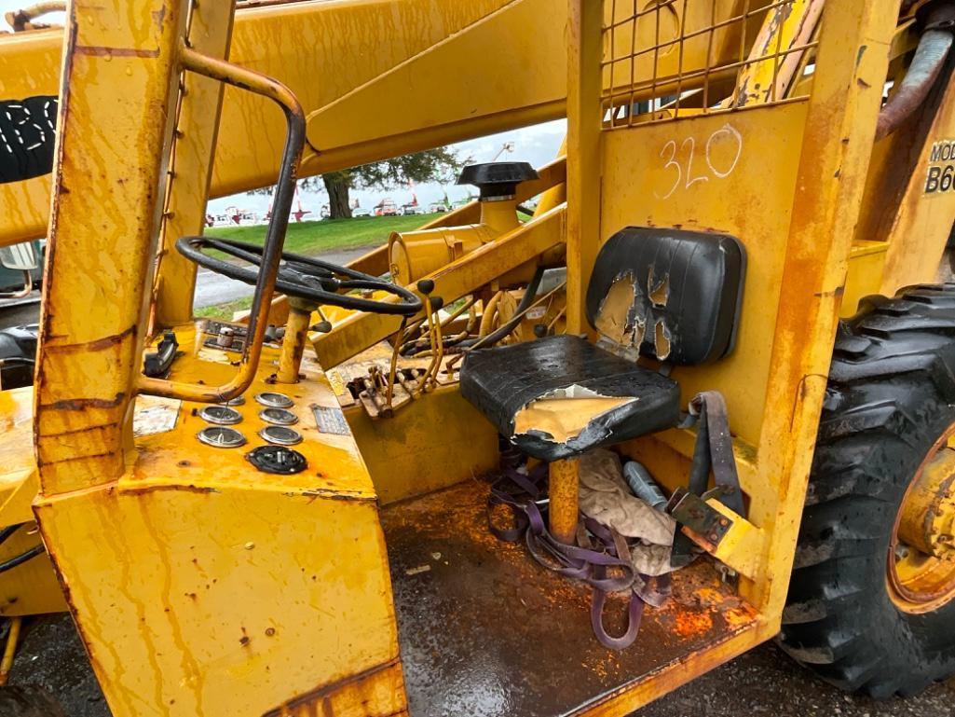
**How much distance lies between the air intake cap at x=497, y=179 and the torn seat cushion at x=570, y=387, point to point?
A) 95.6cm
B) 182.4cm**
A

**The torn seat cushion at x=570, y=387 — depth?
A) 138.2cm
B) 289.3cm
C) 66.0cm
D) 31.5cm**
A

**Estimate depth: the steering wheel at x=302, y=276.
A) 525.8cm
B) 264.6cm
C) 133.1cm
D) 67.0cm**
C

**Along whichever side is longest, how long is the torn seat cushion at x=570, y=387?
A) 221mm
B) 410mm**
B

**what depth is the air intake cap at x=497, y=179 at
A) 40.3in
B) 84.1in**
B

